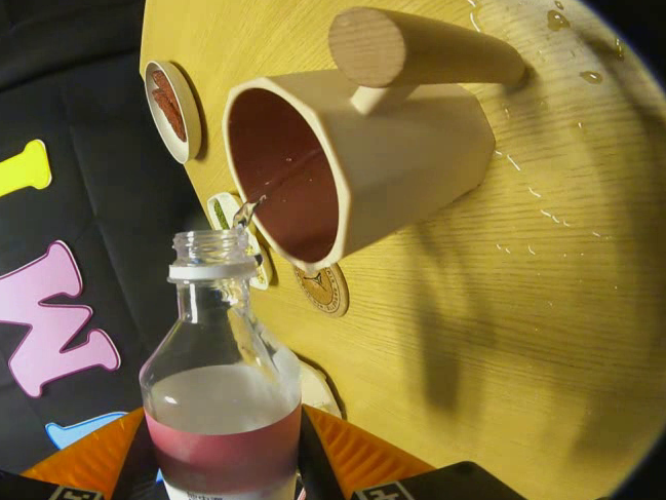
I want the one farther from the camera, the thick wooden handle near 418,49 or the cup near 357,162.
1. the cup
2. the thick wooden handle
1
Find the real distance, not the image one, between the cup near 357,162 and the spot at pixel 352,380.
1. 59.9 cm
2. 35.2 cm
2
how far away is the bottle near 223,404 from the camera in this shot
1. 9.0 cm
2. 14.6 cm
1
